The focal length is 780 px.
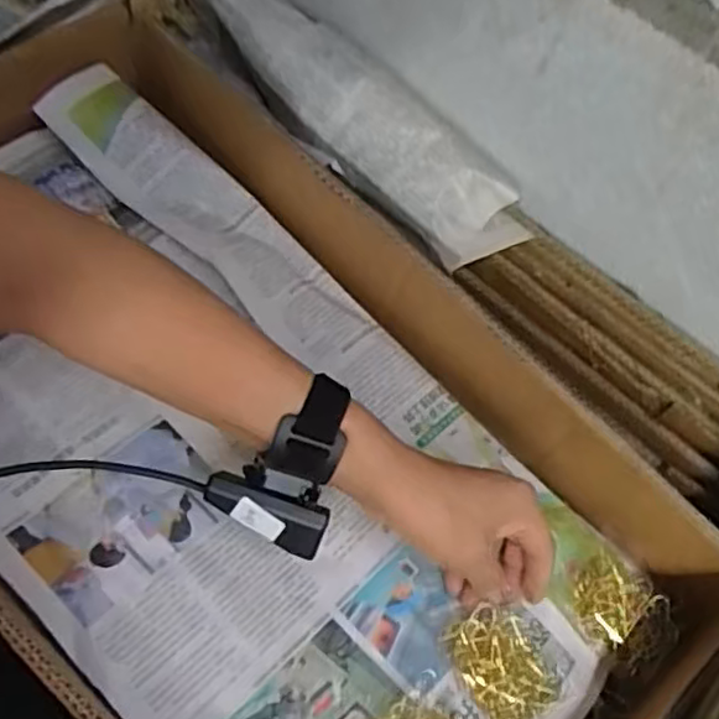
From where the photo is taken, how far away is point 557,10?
507mm

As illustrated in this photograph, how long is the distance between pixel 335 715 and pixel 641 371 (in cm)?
33.1

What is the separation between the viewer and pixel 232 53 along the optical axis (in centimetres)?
64.5

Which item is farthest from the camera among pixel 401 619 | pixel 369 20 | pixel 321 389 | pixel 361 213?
pixel 369 20

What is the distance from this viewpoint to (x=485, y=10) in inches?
21.30

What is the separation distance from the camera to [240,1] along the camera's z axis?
603mm

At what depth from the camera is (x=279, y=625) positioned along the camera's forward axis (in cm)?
45.0

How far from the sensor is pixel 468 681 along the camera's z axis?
444 mm

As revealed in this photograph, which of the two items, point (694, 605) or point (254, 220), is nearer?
point (694, 605)

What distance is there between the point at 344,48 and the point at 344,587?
39.8cm

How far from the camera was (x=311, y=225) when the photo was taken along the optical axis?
0.55 metres

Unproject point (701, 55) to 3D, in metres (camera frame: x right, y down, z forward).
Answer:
(0.194, -0.171, 0.461)

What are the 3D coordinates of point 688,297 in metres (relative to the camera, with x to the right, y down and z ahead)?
(0.240, -0.043, 0.576)

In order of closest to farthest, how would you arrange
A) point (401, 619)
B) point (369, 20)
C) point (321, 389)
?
point (321, 389), point (401, 619), point (369, 20)

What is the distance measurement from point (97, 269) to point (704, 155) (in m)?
0.37

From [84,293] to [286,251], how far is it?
21.5 centimetres

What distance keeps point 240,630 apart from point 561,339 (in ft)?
1.04

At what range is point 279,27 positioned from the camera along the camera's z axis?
1.992 ft

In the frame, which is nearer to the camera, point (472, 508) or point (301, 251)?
point (472, 508)

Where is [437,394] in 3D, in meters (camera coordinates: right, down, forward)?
(0.053, 0.025, 0.531)

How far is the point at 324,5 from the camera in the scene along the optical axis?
2.003ft

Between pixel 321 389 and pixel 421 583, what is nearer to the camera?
pixel 321 389

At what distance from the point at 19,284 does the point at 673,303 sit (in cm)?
45.3
